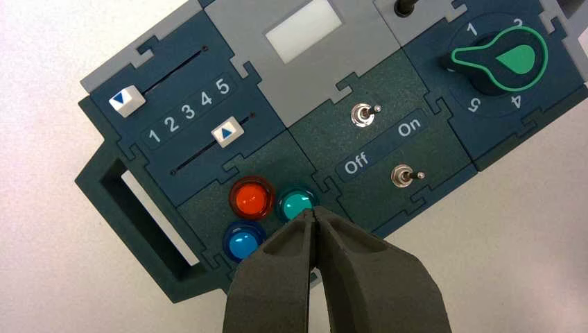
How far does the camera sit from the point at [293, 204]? I'd say 20.8 centimetres.
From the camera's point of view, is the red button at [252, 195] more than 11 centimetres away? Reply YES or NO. YES.
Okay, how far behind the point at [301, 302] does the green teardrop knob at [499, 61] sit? The green teardrop knob at [499, 61] is farther by 12.2 centimetres.
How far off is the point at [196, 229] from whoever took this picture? Around 21.7 centimetres.
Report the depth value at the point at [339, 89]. Its depth is about 21.0 centimetres.
